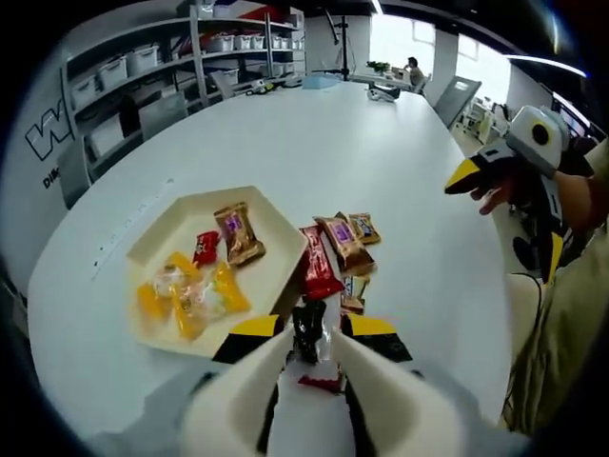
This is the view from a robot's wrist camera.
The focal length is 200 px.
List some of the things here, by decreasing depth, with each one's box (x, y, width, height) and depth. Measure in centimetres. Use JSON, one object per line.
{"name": "white storage bin", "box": [224, 69, 15, 16], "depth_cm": 204.6}
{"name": "gray chair", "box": [210, 71, 25, 29], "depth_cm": 146.1}
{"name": "gray chair", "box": [139, 91, 48, 50], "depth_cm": 115.5}
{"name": "brown candy packet", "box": [348, 213, 34, 32], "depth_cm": 22.1}
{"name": "brown candy packet", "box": [214, 202, 51, 64], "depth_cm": 19.3}
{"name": "red candy packet", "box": [192, 231, 28, 37], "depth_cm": 18.8}
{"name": "brown candy packet", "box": [314, 212, 61, 63], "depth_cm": 18.4}
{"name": "beige octagonal tray", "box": [128, 187, 178, 169], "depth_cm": 18.0}
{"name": "red candy packet", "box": [300, 225, 44, 75], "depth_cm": 17.1}

